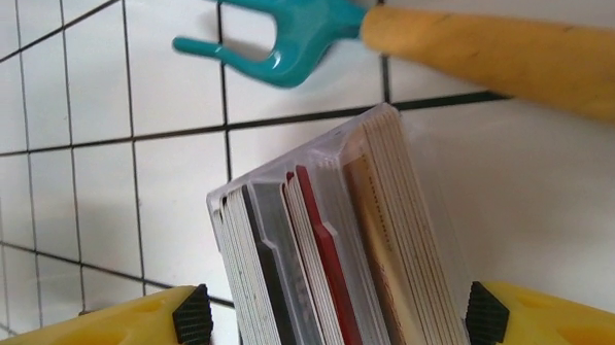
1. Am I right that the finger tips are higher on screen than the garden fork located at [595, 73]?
No.
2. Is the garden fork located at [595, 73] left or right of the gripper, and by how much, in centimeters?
Looks like 6.7cm to the right.
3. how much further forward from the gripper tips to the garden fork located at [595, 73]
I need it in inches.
1.4in ahead.
